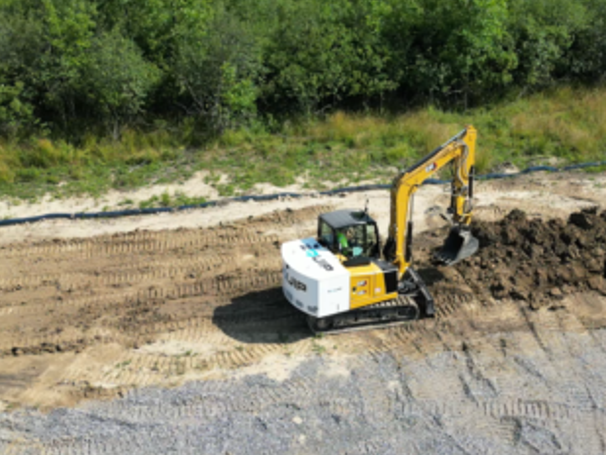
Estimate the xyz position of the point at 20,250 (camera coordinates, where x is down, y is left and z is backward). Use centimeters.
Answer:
(51, 616, -2027)

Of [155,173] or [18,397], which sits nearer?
[18,397]

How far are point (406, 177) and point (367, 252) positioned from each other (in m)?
1.68

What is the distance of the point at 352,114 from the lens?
26759 mm

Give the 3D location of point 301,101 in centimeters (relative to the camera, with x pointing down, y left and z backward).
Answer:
(-372, 3, -2613)

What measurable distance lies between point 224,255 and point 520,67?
13030mm

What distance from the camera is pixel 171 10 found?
26.6 m

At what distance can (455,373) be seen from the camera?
14.7 meters

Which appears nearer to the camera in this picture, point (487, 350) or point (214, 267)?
point (487, 350)

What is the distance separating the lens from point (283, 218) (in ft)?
68.7

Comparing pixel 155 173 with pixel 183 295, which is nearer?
pixel 183 295

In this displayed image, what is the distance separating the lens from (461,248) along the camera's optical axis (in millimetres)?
16984

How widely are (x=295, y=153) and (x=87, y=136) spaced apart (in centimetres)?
588

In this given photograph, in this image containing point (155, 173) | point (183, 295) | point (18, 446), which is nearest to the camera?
point (18, 446)

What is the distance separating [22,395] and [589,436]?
30.4ft

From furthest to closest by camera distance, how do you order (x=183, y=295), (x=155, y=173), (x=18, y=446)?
(x=155, y=173), (x=183, y=295), (x=18, y=446)

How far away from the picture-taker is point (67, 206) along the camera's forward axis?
2243 cm

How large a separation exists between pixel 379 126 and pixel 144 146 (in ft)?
21.9

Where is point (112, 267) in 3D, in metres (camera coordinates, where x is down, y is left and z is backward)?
(0.86, 3.97, -19.18)

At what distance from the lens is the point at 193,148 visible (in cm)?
2534

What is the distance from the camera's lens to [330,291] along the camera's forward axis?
596 inches

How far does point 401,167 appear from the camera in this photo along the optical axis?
23.6 m

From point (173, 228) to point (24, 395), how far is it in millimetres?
6571
